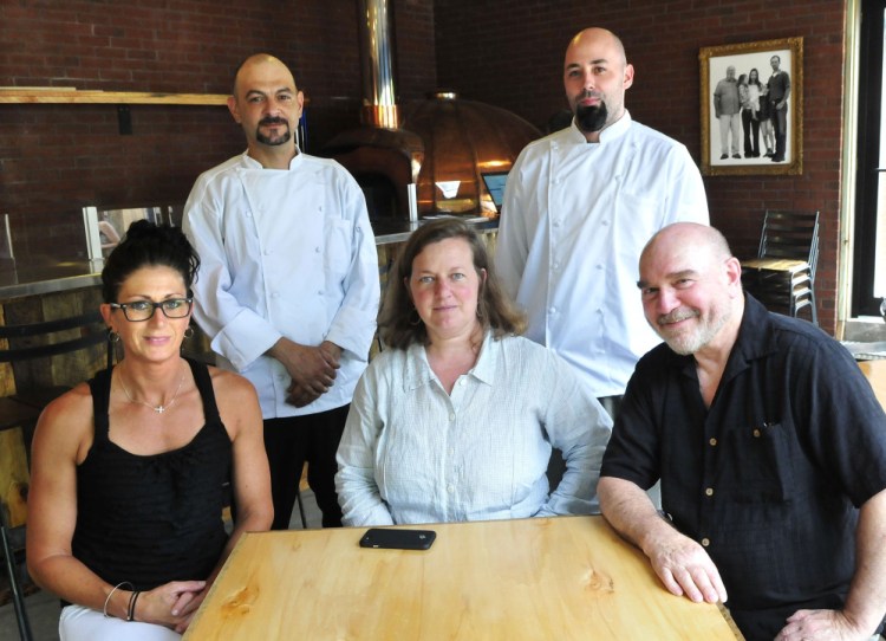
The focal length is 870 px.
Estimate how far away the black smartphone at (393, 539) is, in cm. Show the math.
Edges: (361, 537), (435, 540)
Real size parallel to the image plane ≈ 13.2 cm
Size in the image = √((435 - 361)² + (540 - 537)²) = 74 px
Distance = focal length × real size / size in the image = 870 × 13.2 / 74 = 155.2 cm
